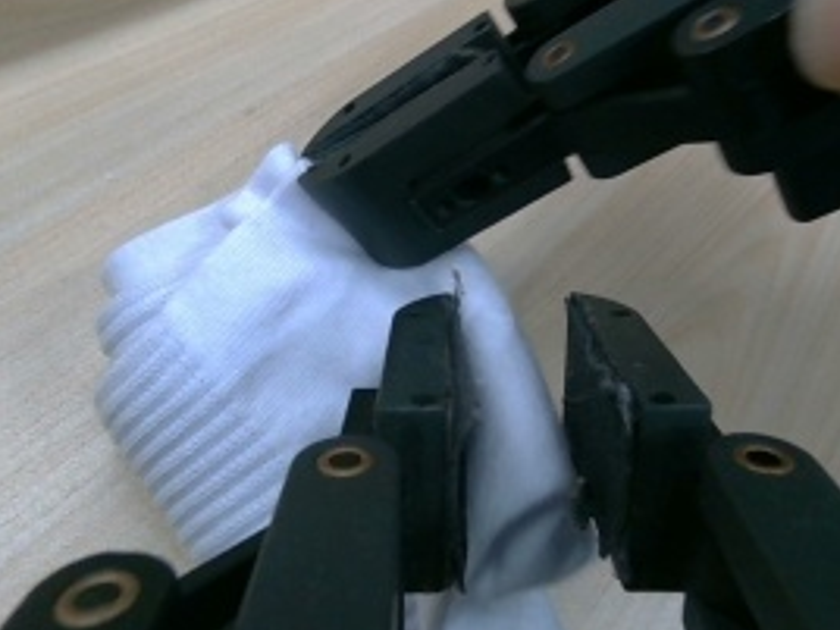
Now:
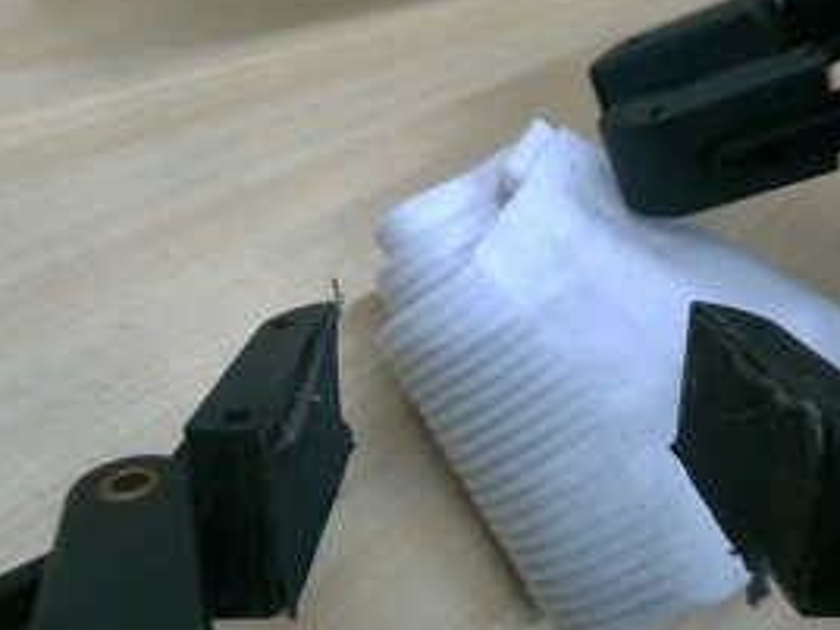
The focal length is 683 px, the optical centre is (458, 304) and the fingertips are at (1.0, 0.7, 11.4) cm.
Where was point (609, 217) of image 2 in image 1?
[350, 262]
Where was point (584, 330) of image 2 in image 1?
[299, 392]
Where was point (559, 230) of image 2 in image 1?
[279, 274]
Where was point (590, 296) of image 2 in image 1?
[312, 352]
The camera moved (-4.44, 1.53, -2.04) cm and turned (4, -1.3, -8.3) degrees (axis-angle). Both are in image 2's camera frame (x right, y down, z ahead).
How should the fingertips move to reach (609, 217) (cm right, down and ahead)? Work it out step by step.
Same point in image 1: (350, 262)
Lens distortion: small
Without the rotation = (350, 262) rotated by (-4, 1.3, 8.3) degrees = (370, 296)
Parallax in x = 370 - 609 = -239 px
Pixels from centre = 370 - 458 = -88 px
Depth = (focal length × move right - pixels from centre × move ahead) / parallax = (683 × (-4.44) - (-88) × (-2.04)) / (-239) = (-3032.52 - 179.52) / (-239) = -3212.04 / (-239) = 13.4 cm
Right of the camera = (x - centre x) × depth / focal length = (609 - 458) × 13.4 / 683 = 3.0 cm
Down from the camera = (y - centre y) × depth / focal length = (217 - 304) × 13.4 / 683 = -1.7 cm
From the fingertips = (right, down, depth) - fingertips = (3.0, -1.7, 13.4) - (1.0, 0.7, 11.4) = (2.0, -2.4, 2.0) cm
Between the fingers? no
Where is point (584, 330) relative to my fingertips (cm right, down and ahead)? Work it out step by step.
Same point in image 1: (299, 392)
Lens distortion: small
Without the rotation = (299, 392) rotated by (-4, 1.3, 8.3) degrees = (299, 417)
Parallax in x = 299 - 584 = -285 px
Pixels from centre = 299 - 458 = -159 px
Depth = (focal length × move right - pixels from centre × move ahead) / parallax = (683 × (-4.44) - (-159) × (-2.04)) / (-285) = (-3032.52 - 324.36) / (-285) = -3356.88 / (-285) = 11.8 cm
Right of the camera = (x - centre x) × depth / focal length = (584 - 458) × 11.8 / 683 = 2.2 cm
Down from the camera = (y - centre y) × depth / focal length = (330 - 304) × 11.8 / 683 = 0.4 cm
From the fingertips = (right, down, depth) - fingertips = (2.2, 0.4, 11.8) - (1.0, 0.7, 11.4) = (1.2, -0.3, 0.4) cm
Between the fingers? maybe
